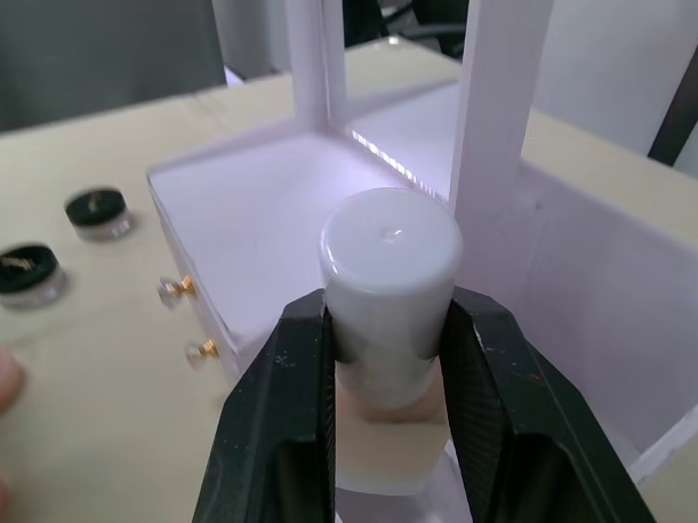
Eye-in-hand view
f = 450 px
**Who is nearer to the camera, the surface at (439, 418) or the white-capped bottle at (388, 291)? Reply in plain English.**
I'd say the white-capped bottle at (388, 291).

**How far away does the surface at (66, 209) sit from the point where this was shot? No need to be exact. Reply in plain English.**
The camera is 41 centimeters from the surface at (66, 209).

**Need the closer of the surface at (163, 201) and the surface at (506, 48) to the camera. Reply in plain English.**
the surface at (506, 48)

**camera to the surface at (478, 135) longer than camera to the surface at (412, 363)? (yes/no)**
Yes

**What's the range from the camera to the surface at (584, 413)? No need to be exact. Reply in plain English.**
About 6 centimeters from the camera.

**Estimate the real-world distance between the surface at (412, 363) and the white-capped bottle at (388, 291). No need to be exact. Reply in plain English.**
approx 2 centimeters

